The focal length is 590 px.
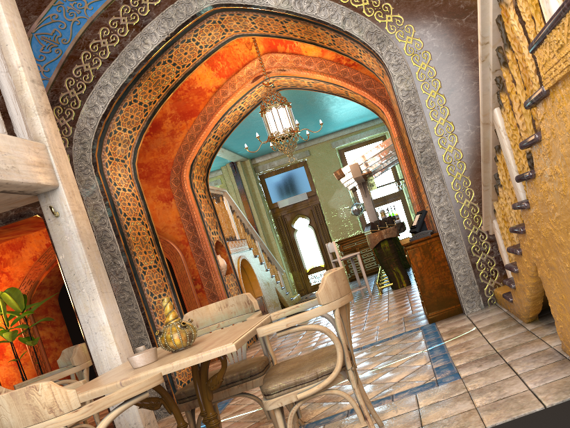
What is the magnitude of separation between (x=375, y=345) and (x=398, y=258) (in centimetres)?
494

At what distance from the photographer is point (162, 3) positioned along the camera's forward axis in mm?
7489

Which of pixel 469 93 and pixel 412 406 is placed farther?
pixel 469 93

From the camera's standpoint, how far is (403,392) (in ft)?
15.2

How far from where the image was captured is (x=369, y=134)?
17.9 metres

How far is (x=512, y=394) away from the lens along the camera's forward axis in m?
3.64

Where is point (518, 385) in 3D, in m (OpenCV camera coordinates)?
(1.59, 1.17, 3.76)

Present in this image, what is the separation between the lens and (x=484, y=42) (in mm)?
3796

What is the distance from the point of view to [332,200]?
18108 millimetres

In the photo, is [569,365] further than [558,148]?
Yes

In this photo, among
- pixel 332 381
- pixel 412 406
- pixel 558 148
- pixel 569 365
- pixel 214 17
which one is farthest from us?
pixel 214 17

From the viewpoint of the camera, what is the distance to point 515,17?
328 centimetres

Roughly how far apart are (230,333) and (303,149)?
14.8m

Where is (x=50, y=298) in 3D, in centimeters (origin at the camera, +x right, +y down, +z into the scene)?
(-404, 153, 1170)

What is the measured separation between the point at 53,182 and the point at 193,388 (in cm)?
212

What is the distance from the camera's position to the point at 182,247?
10752 mm

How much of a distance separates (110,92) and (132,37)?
709mm

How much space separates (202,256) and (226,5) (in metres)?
4.63

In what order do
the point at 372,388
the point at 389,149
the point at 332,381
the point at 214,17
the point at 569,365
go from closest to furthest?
the point at 332,381, the point at 569,365, the point at 372,388, the point at 214,17, the point at 389,149

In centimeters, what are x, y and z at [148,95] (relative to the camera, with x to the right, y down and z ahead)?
(-169, -149, 813)

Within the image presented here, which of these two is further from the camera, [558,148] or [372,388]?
[372,388]

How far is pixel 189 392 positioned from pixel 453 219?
12.2 ft

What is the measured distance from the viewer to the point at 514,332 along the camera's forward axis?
5.13 metres
